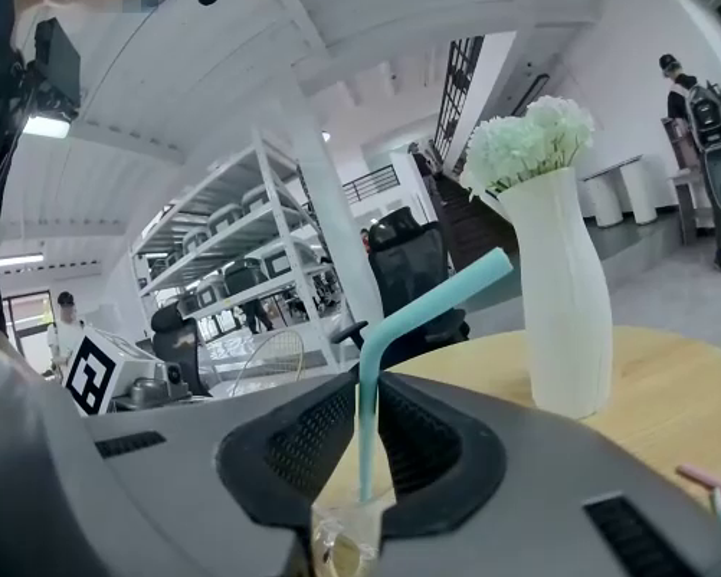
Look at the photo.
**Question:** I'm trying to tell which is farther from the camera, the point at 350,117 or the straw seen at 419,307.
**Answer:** point at 350,117

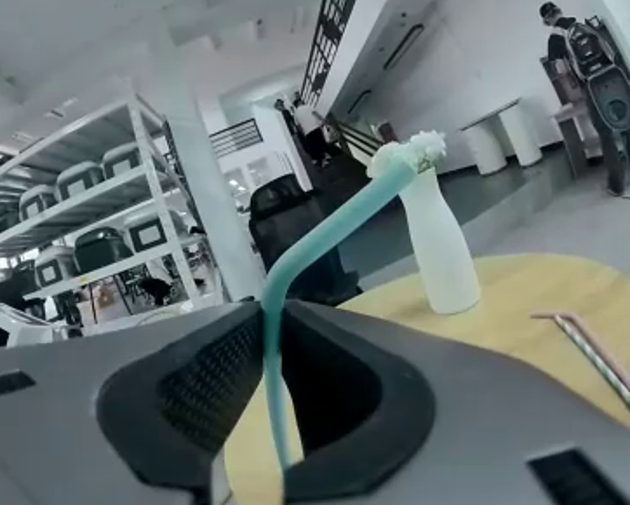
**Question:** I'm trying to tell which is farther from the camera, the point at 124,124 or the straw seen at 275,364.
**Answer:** point at 124,124

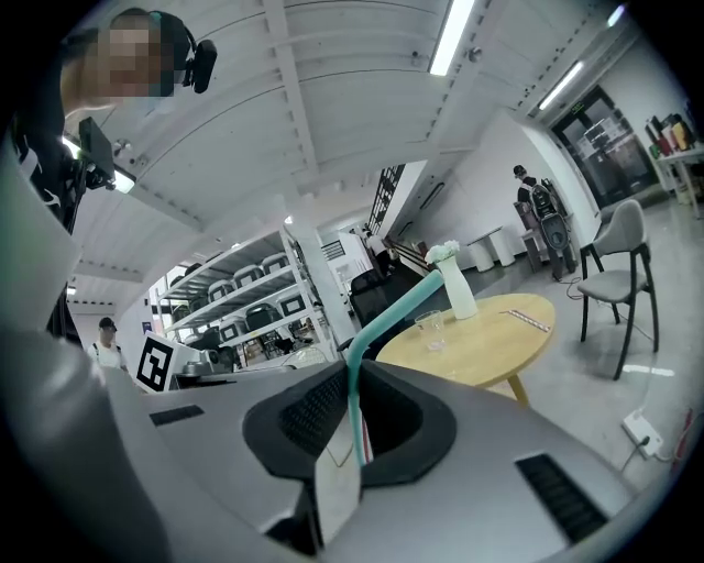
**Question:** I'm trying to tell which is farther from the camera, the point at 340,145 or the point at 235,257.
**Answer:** point at 340,145

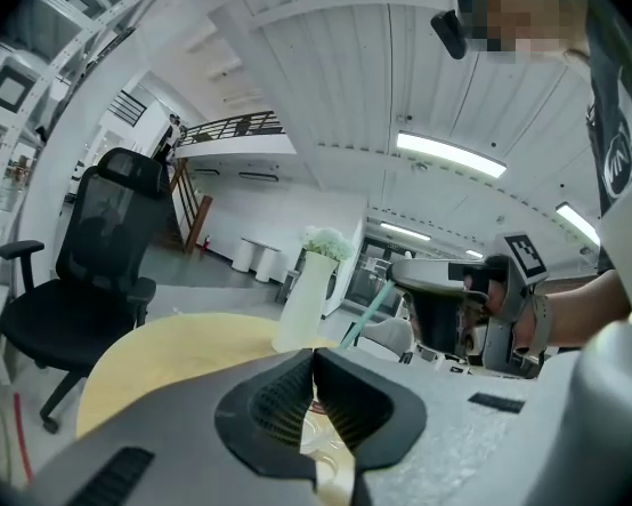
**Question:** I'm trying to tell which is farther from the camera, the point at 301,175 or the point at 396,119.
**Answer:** point at 301,175

